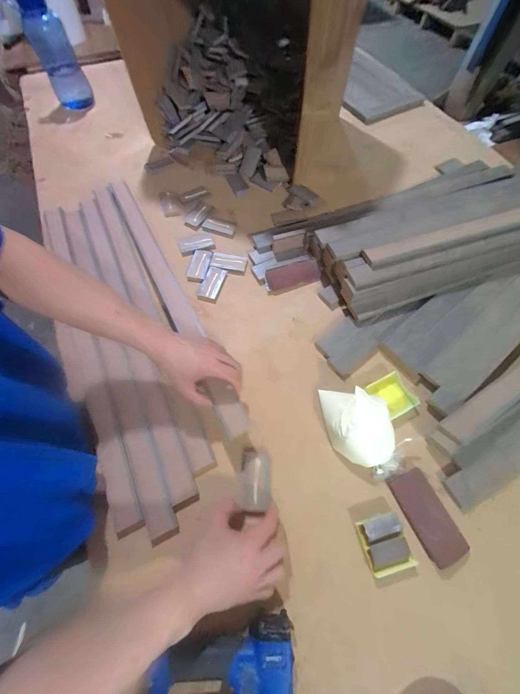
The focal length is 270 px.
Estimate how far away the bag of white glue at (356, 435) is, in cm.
43.0
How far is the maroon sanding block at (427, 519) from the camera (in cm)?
39.6
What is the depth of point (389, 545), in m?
0.38
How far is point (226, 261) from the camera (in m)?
0.60
